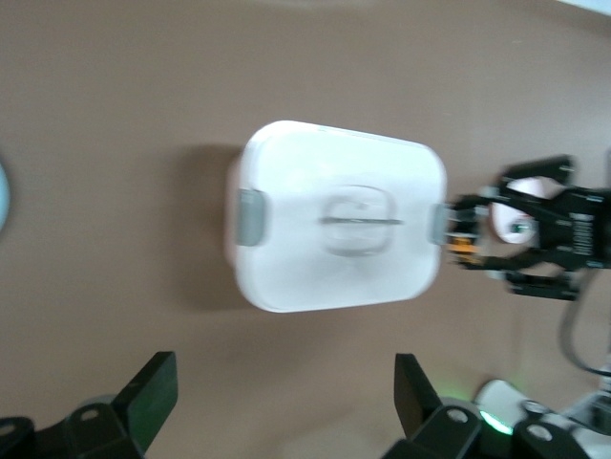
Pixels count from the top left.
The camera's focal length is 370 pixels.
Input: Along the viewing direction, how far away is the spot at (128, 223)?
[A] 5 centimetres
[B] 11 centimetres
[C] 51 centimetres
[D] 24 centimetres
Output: C
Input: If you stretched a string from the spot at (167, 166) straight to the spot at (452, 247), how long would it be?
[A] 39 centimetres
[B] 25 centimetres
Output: A
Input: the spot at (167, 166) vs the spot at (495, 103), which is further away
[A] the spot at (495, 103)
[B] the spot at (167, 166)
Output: A
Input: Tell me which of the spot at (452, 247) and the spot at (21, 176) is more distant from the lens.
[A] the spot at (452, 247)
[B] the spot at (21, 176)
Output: B
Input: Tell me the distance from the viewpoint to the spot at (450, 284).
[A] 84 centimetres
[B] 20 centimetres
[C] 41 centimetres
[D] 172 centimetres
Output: A
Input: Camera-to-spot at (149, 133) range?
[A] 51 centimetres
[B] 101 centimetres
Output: A
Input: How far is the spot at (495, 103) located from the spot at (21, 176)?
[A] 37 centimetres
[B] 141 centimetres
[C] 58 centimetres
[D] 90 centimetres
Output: D
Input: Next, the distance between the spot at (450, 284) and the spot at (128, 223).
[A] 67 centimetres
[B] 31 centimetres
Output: A
